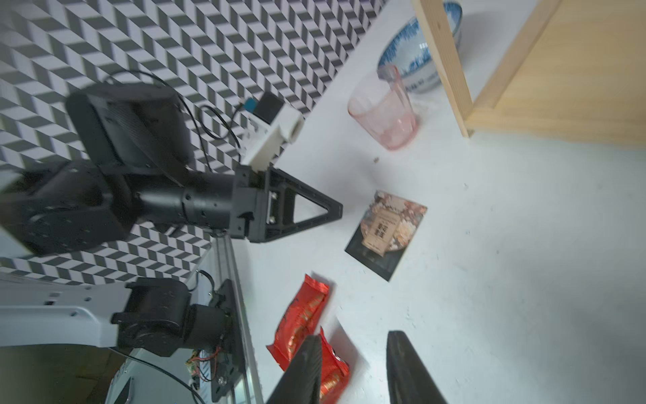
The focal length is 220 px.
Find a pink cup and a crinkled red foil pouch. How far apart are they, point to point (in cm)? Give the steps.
Pink cup: at (380, 108), depth: about 26.0 cm
Crinkled red foil pouch: at (297, 326), depth: about 26.1 cm
Difference across the image: about 25.3 cm
Depth difference = 26.1 - 26.0 = 0.1 cm
Total distance = sqrt(difference across the image^2 + depth difference^2) = sqrt(25.3^2 + 0.1^2) = 25.3 cm
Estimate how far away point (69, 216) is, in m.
0.196
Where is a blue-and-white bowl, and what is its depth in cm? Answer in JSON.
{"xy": [407, 54], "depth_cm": 35.5}
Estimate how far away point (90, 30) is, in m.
0.390
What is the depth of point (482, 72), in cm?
27.2
